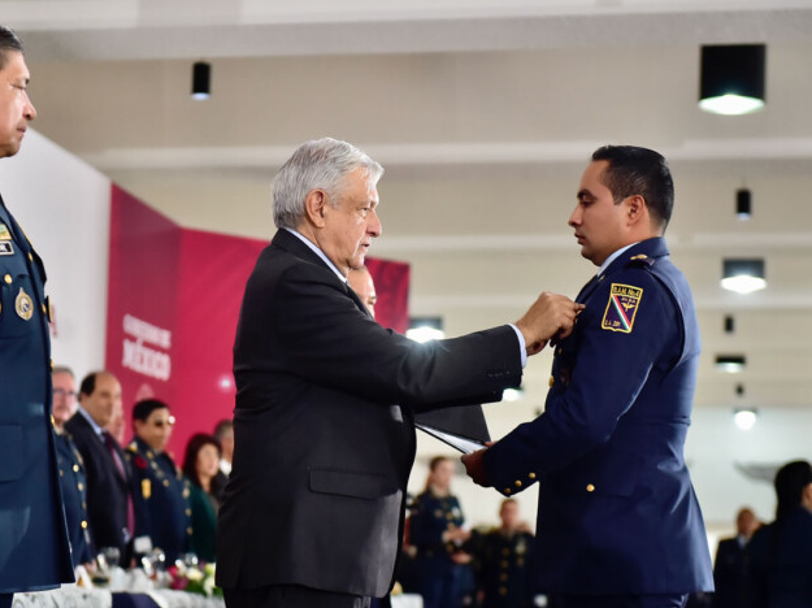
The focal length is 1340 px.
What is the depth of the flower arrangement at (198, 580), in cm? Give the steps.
Endpoints: (169, 584), (221, 589)
Actual span ≈ 16.5 cm
Span in the image = √((221 - 169)² + (589 - 584)²) = 52 px
Distance from the camera = focal length × actual span / span in the image = 1340 × 16.5 / 52 = 425.2 cm
